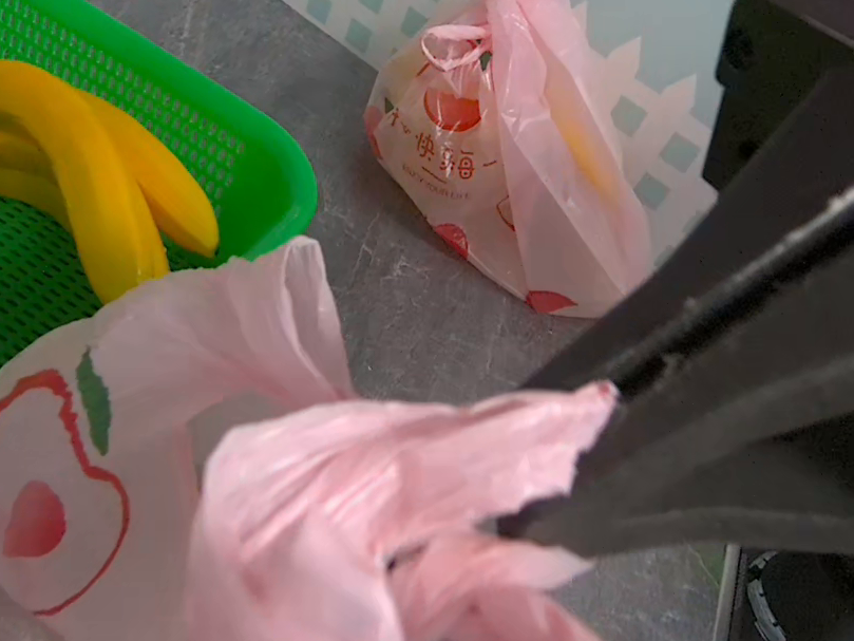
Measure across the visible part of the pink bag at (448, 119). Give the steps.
Real size: about 19.2 cm
Edge pixels: (365, 130), (599, 101)
Size in pixels = sqrt((599 - 365)^2 + (130 - 101)^2) = 236 px
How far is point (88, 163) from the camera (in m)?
0.364
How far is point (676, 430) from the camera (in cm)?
8.9
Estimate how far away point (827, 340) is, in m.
0.086
